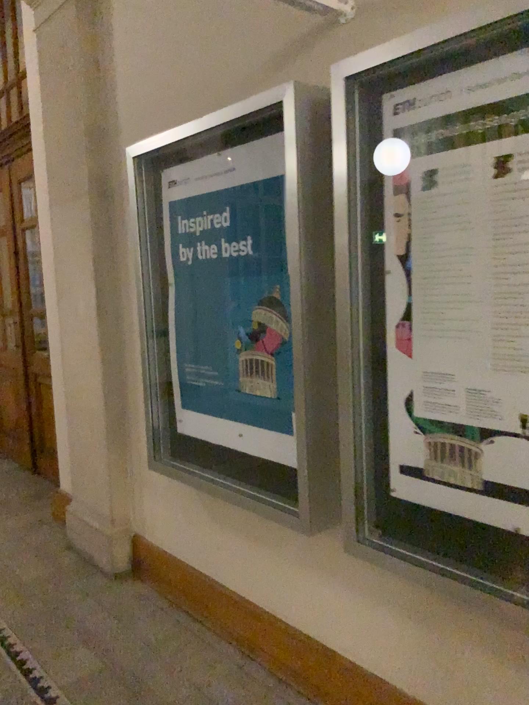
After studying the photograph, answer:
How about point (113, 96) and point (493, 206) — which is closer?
point (493, 206)

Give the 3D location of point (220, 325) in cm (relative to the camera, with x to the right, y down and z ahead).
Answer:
(-18, -8, 240)

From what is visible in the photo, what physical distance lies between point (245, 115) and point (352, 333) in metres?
0.84

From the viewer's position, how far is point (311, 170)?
196cm

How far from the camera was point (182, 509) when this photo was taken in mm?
2930

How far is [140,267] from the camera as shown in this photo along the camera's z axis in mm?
2754

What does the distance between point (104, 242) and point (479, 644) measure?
8.37 feet

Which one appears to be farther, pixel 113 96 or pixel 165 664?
pixel 113 96

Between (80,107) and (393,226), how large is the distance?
2.22 meters

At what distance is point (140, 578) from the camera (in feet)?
10.4

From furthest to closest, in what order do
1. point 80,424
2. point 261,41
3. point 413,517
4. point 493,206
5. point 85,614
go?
point 80,424, point 85,614, point 261,41, point 413,517, point 493,206

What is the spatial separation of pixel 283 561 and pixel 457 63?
1.85m

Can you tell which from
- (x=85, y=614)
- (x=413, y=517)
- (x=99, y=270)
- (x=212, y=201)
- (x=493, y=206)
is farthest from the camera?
(x=99, y=270)

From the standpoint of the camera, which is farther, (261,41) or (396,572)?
(261,41)

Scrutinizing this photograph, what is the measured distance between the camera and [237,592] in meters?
2.61

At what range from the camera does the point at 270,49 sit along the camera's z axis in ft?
6.95

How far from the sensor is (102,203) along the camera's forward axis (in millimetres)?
3197

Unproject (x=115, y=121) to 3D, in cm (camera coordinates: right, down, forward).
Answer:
(-76, -115, 302)

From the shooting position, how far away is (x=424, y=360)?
5.50 ft

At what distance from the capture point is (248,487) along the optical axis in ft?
7.54

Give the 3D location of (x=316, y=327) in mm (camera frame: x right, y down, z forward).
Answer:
(178, -57, 1957)

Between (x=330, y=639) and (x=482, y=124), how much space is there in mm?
1816

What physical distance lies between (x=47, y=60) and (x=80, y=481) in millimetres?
2445
